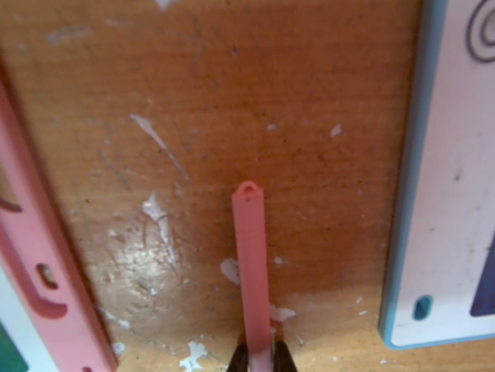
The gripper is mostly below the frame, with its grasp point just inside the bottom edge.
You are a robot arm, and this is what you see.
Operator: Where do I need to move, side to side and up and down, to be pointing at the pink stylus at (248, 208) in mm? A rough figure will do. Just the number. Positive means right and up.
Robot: -5, +59
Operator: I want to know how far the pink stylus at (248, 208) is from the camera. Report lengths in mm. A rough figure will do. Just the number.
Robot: 68
